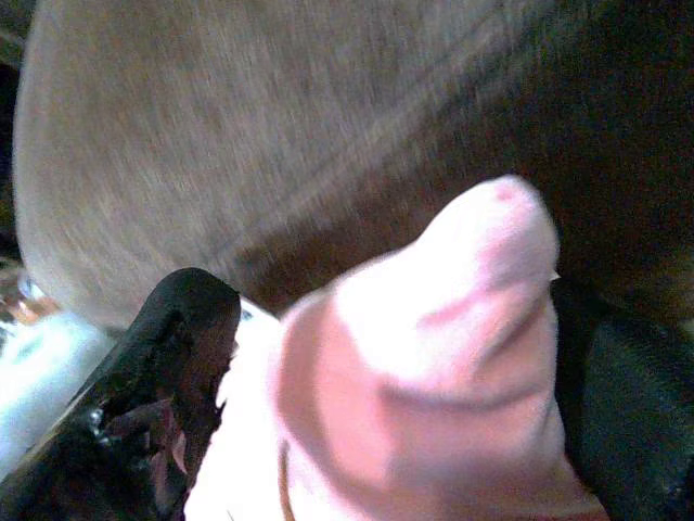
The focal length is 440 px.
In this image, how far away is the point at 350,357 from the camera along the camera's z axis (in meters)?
0.077

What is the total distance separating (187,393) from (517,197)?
62mm

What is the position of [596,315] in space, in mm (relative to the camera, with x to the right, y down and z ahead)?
(44, 10, 77)

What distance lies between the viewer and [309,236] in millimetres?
116

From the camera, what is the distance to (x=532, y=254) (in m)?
0.070

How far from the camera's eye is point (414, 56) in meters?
0.084

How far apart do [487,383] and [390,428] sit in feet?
0.057

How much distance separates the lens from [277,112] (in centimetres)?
10.4

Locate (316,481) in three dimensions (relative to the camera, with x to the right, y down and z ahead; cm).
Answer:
(-0.5, 3.9, 7.8)

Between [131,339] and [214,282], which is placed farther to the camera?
[214,282]

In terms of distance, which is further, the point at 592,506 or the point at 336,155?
the point at 336,155

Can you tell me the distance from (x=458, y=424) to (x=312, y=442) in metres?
0.025

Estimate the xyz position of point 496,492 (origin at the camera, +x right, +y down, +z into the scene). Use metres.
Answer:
(0.025, 0.040, 0.075)

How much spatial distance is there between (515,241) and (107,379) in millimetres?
62

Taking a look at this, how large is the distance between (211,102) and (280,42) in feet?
0.085

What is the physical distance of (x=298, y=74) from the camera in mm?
97

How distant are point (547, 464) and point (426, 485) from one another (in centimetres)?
2.2

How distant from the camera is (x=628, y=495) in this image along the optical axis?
6.8 cm

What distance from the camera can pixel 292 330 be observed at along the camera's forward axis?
8.4cm

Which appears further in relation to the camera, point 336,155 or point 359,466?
point 336,155

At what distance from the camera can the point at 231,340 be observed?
0.092 m
